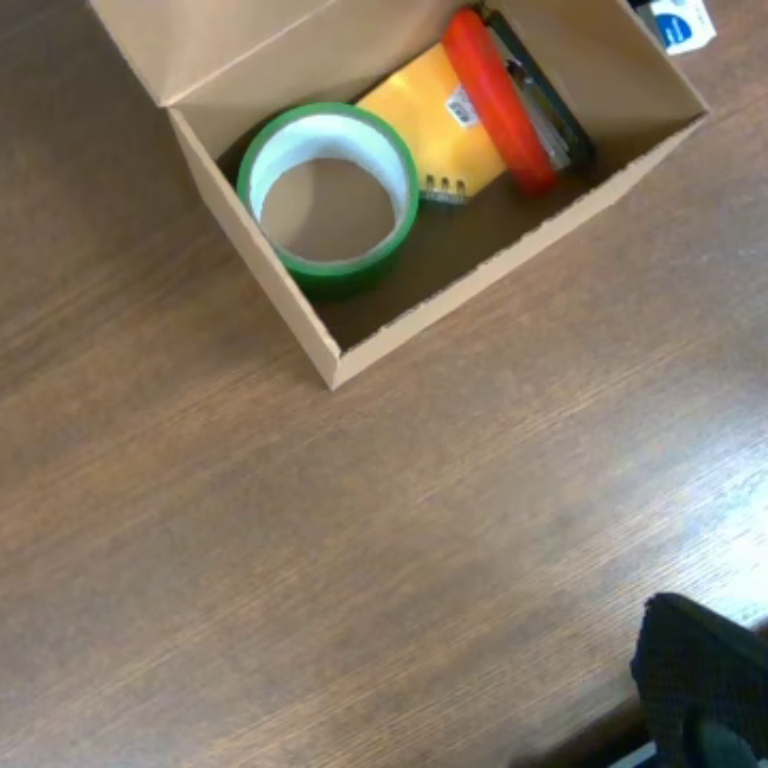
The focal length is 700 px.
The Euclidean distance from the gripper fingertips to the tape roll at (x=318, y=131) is 12 inches.
